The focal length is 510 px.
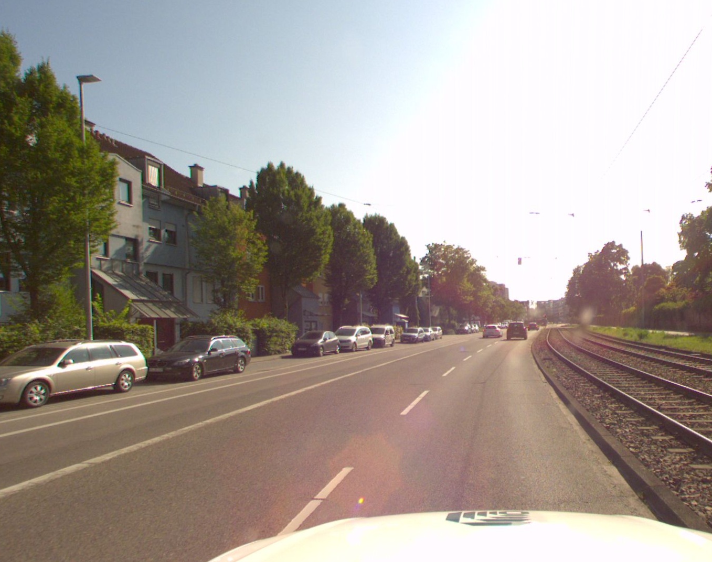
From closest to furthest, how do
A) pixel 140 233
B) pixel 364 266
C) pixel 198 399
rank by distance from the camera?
pixel 198 399
pixel 140 233
pixel 364 266

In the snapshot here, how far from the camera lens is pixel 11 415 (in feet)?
42.8

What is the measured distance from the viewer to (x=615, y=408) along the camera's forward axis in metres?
7.80

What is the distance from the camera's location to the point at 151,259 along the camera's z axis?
30052mm

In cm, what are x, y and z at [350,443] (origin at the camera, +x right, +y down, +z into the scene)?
(-3, 203, 651)

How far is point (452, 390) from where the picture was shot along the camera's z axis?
1104 cm

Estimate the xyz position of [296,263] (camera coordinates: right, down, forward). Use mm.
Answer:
(-3457, -1035, 35855)

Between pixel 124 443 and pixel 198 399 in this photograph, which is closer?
pixel 124 443

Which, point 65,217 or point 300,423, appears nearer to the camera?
point 300,423

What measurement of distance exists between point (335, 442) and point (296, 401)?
399 centimetres

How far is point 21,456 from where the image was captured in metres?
7.50

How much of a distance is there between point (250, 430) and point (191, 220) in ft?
81.2

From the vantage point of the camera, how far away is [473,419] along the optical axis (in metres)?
7.61

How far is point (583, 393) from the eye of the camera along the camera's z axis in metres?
9.41

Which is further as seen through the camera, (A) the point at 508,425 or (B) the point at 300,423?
(B) the point at 300,423

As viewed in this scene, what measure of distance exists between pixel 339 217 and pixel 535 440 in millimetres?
40973

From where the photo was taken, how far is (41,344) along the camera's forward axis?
15.5 metres

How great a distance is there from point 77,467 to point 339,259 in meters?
38.6

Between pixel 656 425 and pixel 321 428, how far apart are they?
4.85 m

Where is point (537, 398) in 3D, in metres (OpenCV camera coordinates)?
(3.56, 2.26, 9.37)

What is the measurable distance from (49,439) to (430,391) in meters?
6.47

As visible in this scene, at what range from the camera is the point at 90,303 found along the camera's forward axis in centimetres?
2358

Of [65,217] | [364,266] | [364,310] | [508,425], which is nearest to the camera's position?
[508,425]
